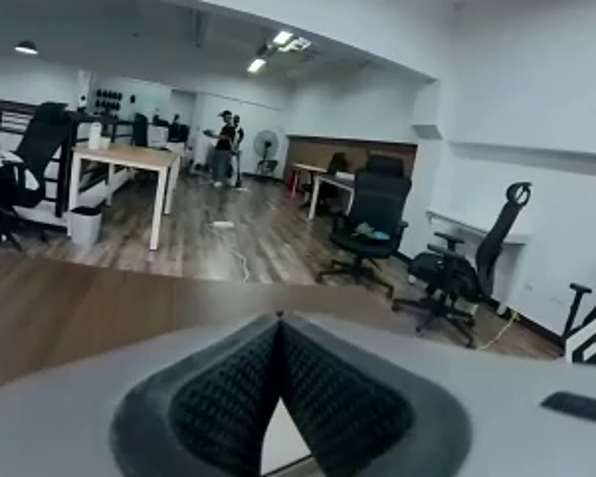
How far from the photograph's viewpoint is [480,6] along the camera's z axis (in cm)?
217.5

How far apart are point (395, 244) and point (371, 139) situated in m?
2.280

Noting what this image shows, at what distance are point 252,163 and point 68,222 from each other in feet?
12.364

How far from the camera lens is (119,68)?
3.636 m

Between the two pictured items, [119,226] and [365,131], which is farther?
[365,131]

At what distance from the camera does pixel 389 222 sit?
2.458 metres

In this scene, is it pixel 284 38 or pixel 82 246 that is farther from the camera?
pixel 284 38

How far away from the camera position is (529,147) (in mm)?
2034

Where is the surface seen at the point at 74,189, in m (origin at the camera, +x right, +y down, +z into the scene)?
(-1.653, -0.300, 1.847)

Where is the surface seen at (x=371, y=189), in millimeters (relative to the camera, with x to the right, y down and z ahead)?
(611, -397, 2428)

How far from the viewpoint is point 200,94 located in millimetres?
4464

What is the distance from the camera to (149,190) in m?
3.832

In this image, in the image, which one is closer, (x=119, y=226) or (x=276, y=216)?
(x=119, y=226)

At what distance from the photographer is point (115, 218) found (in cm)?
258.3

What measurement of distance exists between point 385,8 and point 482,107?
1.312 m

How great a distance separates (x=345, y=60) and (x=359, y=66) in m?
0.428

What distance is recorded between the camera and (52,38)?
3.026 m

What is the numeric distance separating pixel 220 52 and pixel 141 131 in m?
1.973

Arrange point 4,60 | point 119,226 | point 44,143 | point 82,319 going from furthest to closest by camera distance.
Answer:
point 4,60 → point 119,226 → point 44,143 → point 82,319

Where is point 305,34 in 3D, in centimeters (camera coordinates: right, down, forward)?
(9.7, -173.3, 216.7)

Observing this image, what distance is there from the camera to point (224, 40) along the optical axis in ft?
13.588

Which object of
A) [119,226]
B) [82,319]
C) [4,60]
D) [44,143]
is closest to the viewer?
[82,319]

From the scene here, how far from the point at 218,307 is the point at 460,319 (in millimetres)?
2153
